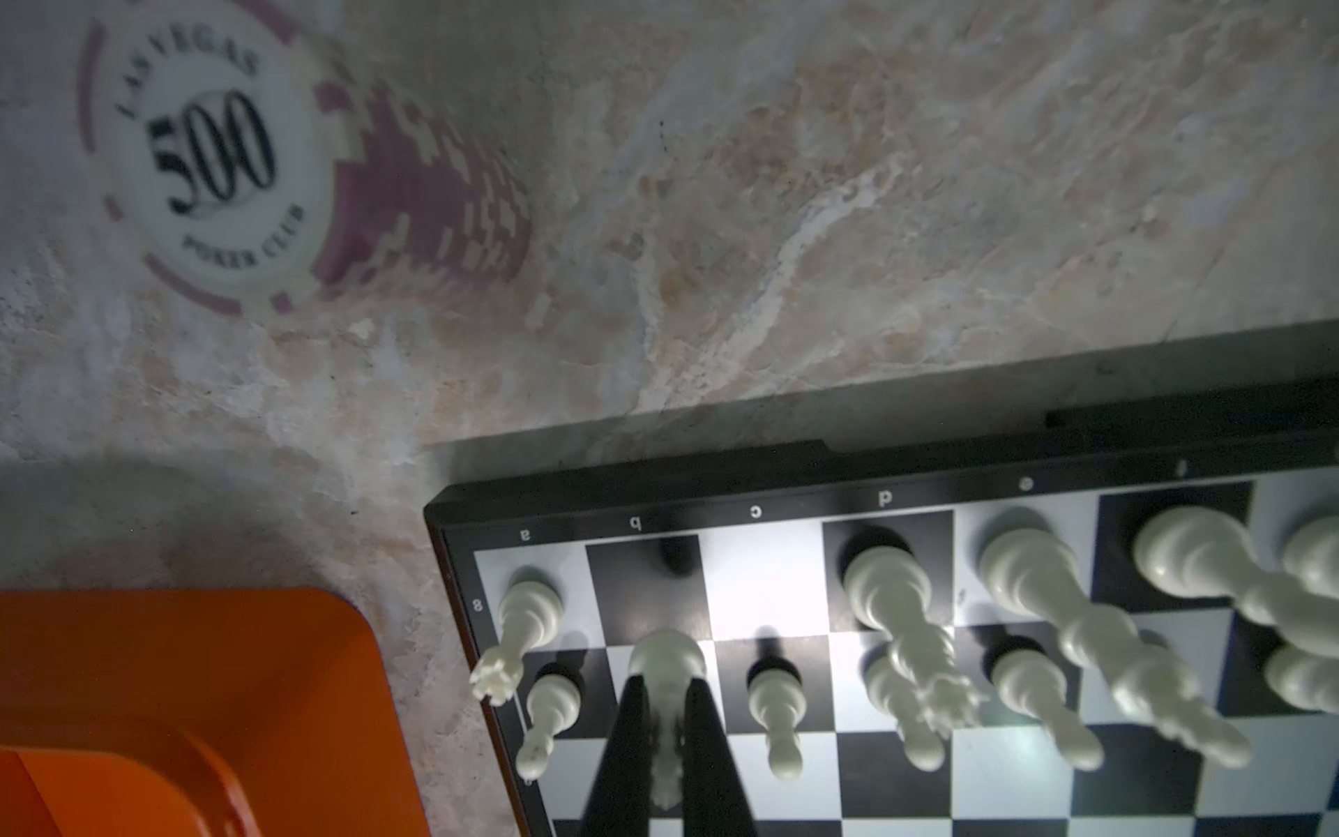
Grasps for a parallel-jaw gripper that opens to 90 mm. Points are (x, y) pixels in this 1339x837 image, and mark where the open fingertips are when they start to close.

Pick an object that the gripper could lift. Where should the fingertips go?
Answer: [[833, 608], [952, 602]]

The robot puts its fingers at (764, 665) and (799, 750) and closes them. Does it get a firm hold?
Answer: Yes

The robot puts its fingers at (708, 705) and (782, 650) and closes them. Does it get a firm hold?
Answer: No

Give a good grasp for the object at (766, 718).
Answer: [[727, 685], [837, 721]]

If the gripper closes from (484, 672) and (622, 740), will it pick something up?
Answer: Yes

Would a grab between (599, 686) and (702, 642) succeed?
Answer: No

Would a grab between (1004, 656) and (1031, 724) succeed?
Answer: Yes

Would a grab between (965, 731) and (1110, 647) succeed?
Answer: Yes

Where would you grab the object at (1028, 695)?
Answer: [[971, 684], [1097, 681]]

